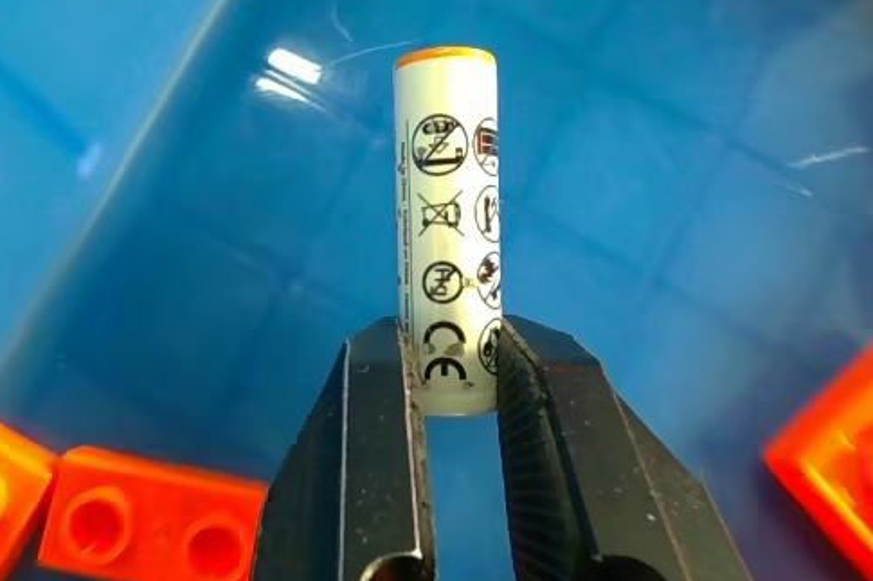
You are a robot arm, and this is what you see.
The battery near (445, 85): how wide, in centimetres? Around 1.4 cm across.
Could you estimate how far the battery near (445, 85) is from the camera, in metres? Estimated at 0.096 m.
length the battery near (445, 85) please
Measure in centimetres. I'd guess 5.0 cm.
